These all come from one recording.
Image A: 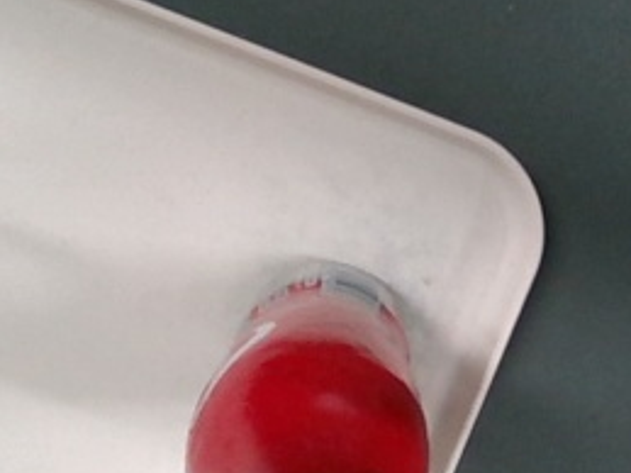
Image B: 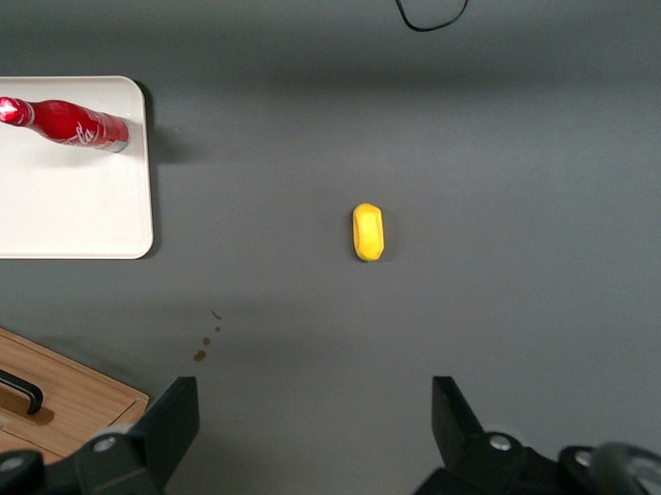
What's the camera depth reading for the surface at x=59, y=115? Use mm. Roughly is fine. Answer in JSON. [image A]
{"estimate_mm": 305}
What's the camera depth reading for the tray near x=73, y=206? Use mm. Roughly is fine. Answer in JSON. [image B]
{"estimate_mm": 600}
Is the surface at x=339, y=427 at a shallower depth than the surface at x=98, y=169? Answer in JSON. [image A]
{"estimate": true}
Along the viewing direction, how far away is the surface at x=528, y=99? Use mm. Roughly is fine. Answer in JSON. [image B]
{"estimate_mm": 567}
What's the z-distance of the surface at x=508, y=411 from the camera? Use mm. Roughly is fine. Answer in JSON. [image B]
{"estimate_mm": 635}
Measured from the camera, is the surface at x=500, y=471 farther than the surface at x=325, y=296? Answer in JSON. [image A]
{"estimate": true}
